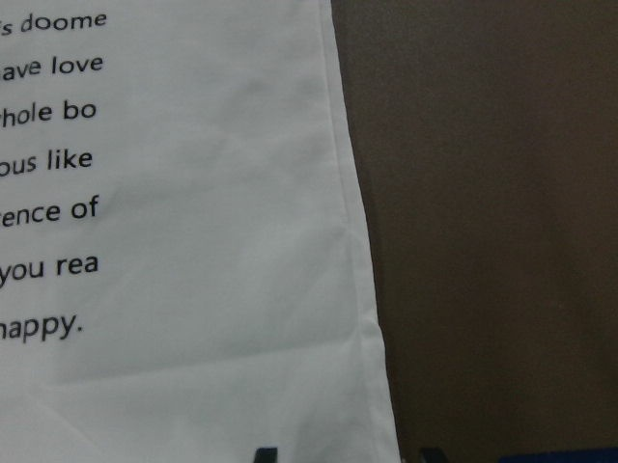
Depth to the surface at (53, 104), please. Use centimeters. 19.2
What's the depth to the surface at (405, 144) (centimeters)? 18.5
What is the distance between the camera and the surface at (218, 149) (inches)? 7.4
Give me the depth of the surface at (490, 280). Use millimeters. 171
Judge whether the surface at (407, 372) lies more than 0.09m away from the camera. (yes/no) yes
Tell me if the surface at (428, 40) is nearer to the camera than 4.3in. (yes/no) no
